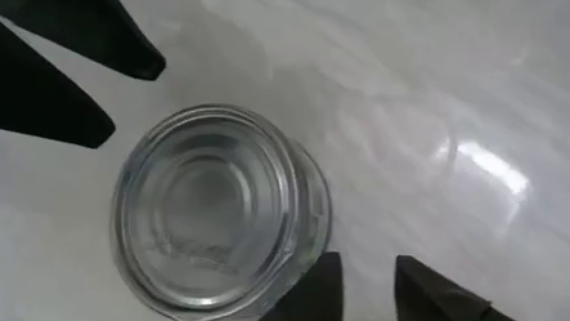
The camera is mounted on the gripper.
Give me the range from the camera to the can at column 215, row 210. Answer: I'd estimate 0.149 m.
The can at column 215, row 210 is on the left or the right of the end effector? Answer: Hmm, left.
